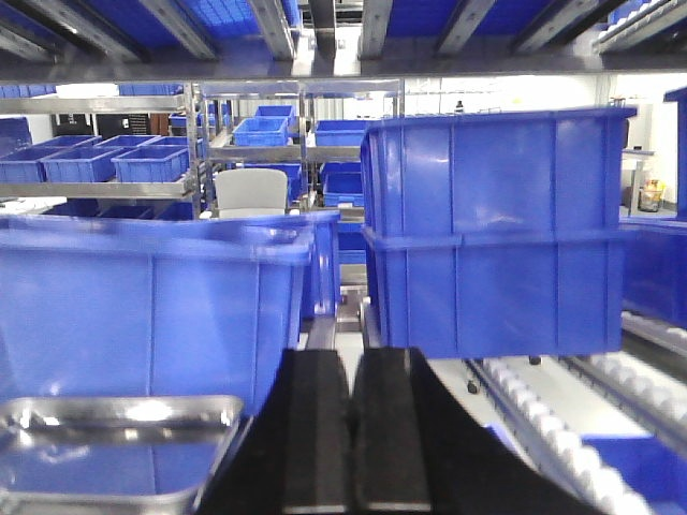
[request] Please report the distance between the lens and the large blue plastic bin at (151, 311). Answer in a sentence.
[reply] The range from the camera to the large blue plastic bin at (151, 311) is 20.1 inches.
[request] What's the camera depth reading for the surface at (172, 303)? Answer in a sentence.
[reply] The surface at (172, 303) is at a depth of 20.2 inches.
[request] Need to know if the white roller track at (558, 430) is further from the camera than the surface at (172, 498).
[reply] yes
